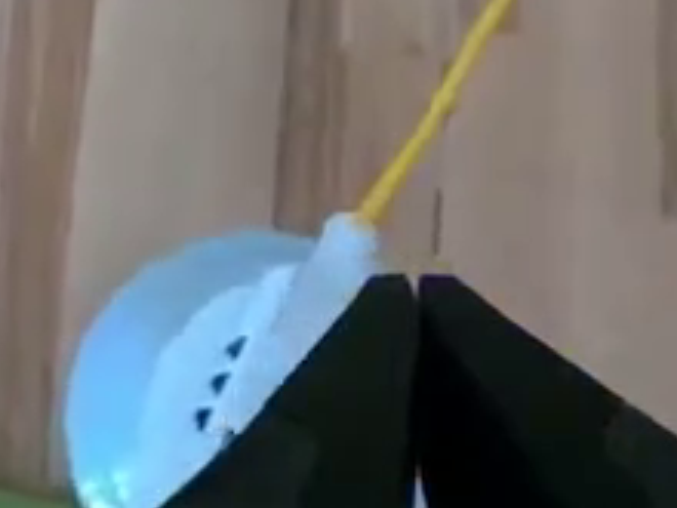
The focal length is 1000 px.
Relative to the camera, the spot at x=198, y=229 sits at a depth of 34 centimetres.
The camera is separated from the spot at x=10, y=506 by 32 centimetres.
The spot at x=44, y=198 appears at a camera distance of 33 centimetres.
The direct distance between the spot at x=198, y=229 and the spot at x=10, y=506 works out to 10 centimetres.
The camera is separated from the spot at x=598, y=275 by 36 centimetres.
